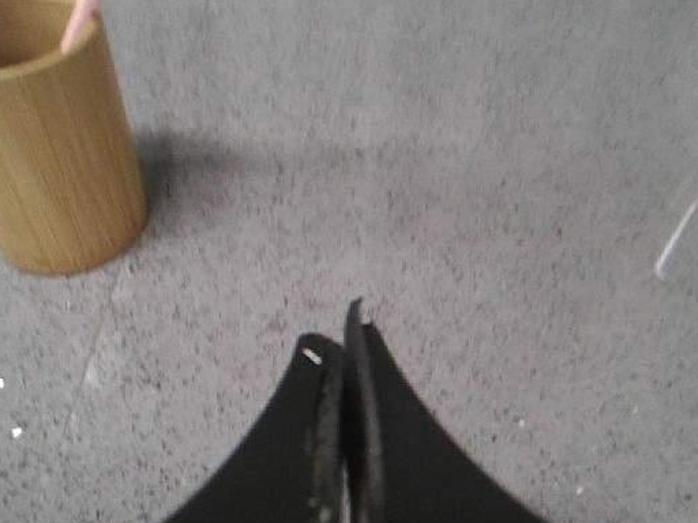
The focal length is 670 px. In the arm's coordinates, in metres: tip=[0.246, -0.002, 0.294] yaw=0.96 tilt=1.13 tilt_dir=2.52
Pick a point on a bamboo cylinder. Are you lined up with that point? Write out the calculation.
Bamboo cylinder: at (27, 116)
Where the gripper would land if it went straight down: below the image
Offset right in the image ≈ -0.123 m
Offset up in the image ≈ 0.155 m
Image right, in the arm's axes = (cos(yaw), sin(yaw)) = (cos(0.96), sin(0.96)) = (0.574, 0.819)
Image up, in the arm's axes = (-sin(yaw), cos(yaw)) = (-0.819, 0.574)
Move = offset right × image right + offset up × image up = -0.123 × (0.574, 0.819) + 0.155 × (-0.819, 0.574) = (-0.198, -0.012) m
Goal = tip + move = (0.246, -0.002) + (-0.198, -0.012) = (0.048, -0.014) m
Length of the move = √((-0.198)² + (-0.012)²) = 0.198 m
Lined up (within 0.02 m)? 0.198 ≥ 0.02, so no
